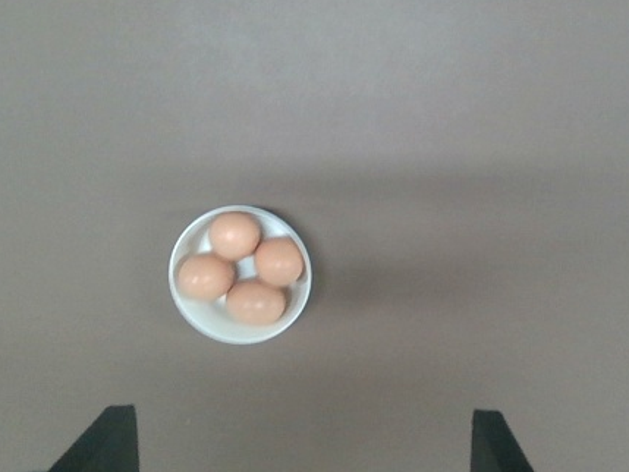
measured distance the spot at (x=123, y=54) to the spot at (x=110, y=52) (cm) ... 1.2
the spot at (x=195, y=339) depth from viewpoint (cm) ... 55.0
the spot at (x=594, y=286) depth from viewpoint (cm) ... 51.4
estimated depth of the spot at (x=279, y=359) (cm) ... 55.0
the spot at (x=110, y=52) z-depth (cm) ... 49.1
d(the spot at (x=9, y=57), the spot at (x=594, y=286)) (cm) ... 56.2
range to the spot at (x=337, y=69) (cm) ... 48.3
